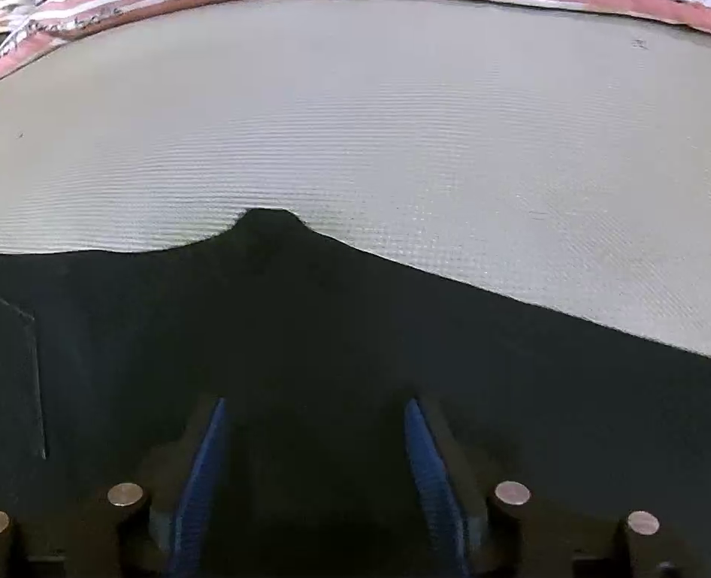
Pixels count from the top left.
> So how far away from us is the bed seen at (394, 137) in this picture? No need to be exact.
22 cm
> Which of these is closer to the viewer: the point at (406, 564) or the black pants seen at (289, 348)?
the point at (406, 564)
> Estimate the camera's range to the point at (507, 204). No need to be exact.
19 cm
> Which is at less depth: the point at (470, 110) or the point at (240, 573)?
the point at (240, 573)
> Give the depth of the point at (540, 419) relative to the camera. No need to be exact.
14 cm
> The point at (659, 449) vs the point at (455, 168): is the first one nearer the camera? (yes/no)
yes
